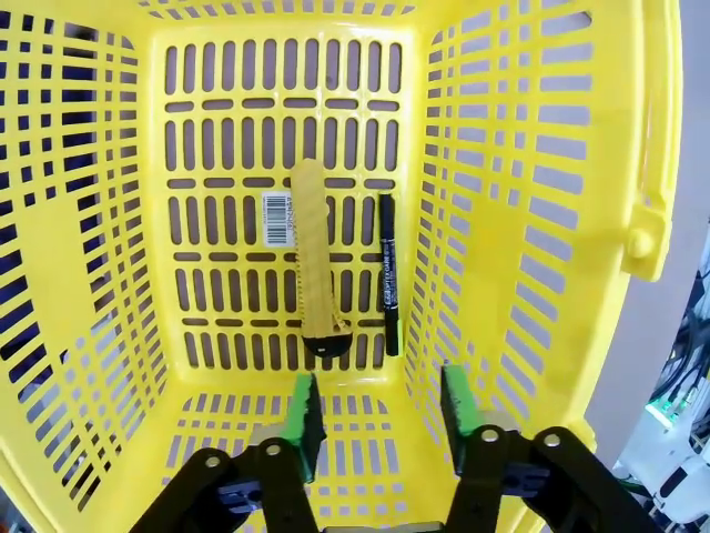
[request] Between the yellow basket located at x=90, y=277 and point x=558, y=210, which is nearer the lens?
[reply] Point x=558, y=210
[request] Depth estimate for the black pen located at x=388, y=272, please. I need it in cm. A rough figure will do.
[reply] 29cm
[request] Out of point x=170, y=426 and point x=252, y=484, which is closer in?
[reply] Point x=252, y=484
